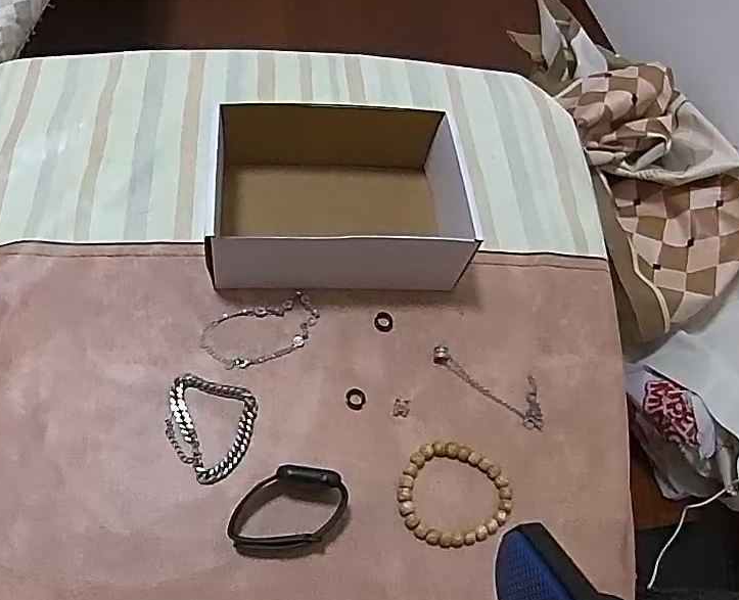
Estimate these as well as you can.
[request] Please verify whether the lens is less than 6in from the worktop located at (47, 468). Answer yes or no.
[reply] no
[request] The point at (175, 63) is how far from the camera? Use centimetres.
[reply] 53.2cm
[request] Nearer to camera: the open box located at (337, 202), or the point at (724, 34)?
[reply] the open box located at (337, 202)
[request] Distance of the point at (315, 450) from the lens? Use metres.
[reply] 0.393m
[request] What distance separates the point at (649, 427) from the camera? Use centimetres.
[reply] 80.8cm
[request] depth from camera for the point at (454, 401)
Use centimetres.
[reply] 42.6cm
